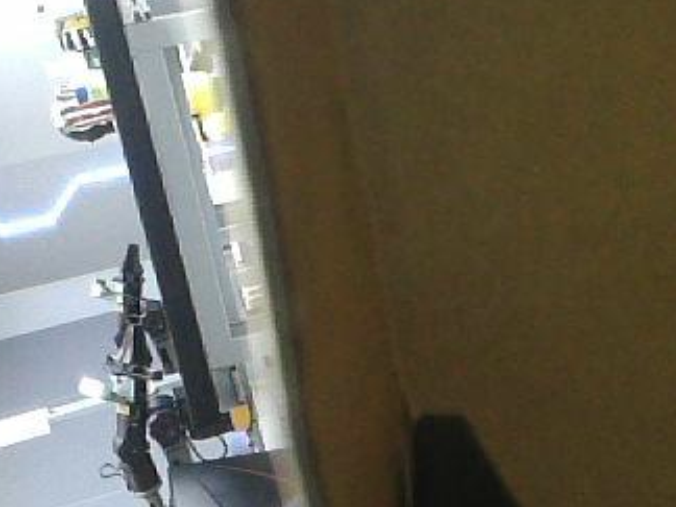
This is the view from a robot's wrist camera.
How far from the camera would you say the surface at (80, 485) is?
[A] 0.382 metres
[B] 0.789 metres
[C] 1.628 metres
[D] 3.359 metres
D
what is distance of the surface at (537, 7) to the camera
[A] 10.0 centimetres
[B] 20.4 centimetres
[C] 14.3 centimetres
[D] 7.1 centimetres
C
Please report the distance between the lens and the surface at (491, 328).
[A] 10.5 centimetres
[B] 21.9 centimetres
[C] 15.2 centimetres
C
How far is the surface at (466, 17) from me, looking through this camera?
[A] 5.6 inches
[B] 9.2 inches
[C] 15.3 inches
A
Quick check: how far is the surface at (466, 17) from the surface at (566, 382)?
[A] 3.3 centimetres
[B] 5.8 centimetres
B
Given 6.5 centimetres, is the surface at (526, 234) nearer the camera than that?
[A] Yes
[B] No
B
